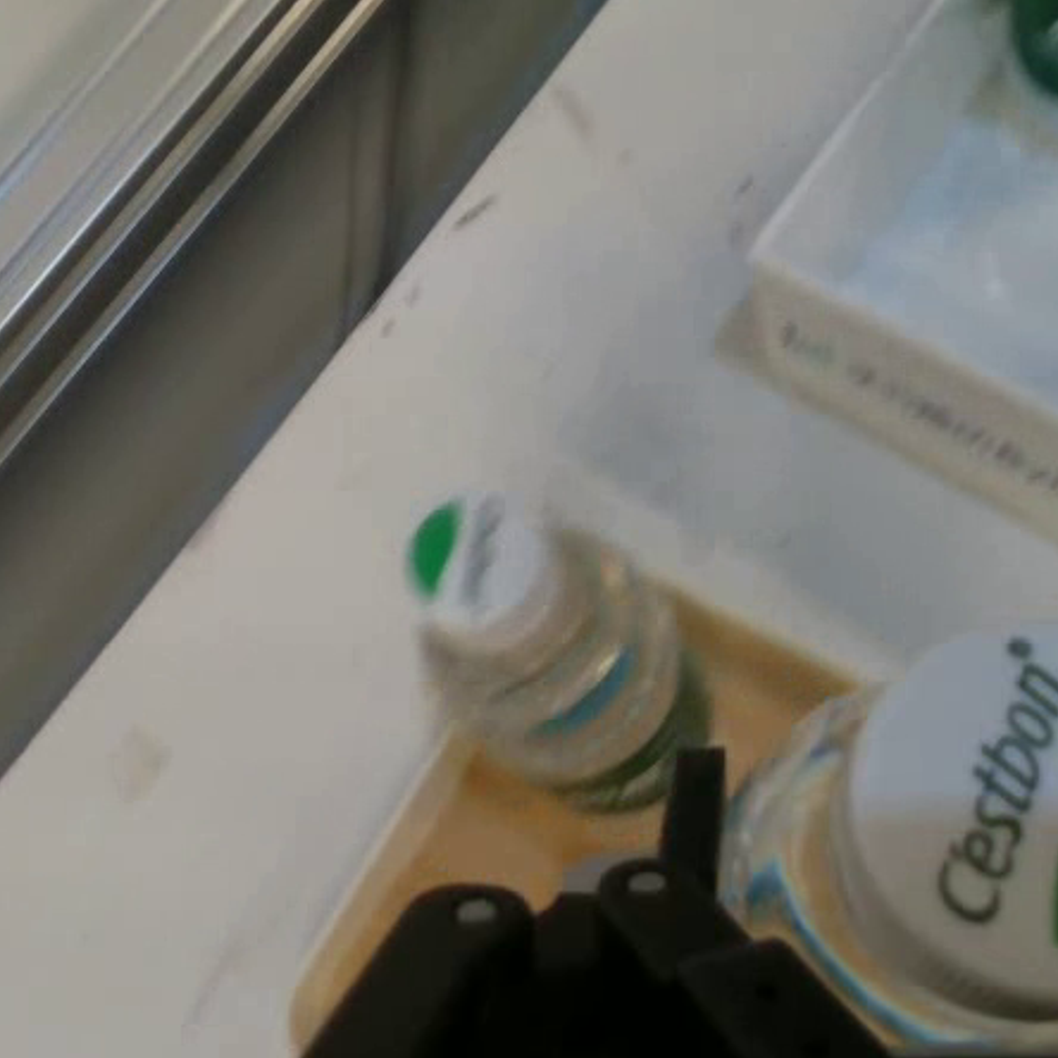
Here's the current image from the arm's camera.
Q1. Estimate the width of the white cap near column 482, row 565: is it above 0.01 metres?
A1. Yep.

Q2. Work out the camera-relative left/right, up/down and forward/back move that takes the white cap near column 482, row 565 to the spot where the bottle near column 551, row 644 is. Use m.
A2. 0.012 metres to the right, 0.017 metres down, 0.020 metres forward.

